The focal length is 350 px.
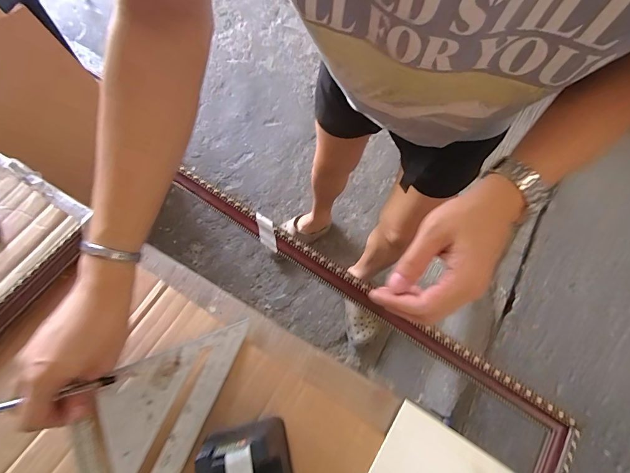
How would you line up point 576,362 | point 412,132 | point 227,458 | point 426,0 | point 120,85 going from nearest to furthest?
point 426,0 → point 227,458 → point 120,85 → point 412,132 → point 576,362

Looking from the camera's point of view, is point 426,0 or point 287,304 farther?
point 287,304

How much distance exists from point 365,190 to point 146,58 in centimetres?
108.2

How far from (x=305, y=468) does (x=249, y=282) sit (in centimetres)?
86.6

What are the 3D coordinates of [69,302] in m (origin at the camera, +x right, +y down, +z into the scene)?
(-0.220, 0.059, 0.314)

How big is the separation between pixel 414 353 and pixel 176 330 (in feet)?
2.983

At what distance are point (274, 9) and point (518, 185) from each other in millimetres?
1791

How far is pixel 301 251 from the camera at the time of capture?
410 millimetres

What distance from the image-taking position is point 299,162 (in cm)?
136.3

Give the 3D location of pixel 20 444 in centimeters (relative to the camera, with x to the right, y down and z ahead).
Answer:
(-28.8, 20.3, 34.1)

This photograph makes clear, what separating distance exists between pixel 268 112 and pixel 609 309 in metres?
1.434

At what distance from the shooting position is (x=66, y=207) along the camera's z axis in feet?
1.445

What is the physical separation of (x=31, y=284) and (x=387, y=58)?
0.436 meters

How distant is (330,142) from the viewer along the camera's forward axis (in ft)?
2.350

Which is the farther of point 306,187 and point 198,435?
point 306,187

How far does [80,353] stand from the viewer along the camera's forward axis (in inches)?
11.64

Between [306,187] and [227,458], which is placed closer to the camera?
[227,458]

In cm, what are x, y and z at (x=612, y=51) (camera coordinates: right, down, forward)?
(20.3, -12.6, 24.4)

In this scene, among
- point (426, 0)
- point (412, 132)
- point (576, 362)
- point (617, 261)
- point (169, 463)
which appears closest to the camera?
point (426, 0)

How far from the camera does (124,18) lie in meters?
0.280

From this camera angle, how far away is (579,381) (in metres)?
1.088

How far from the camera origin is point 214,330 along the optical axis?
390 millimetres

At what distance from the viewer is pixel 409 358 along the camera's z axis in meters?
1.118
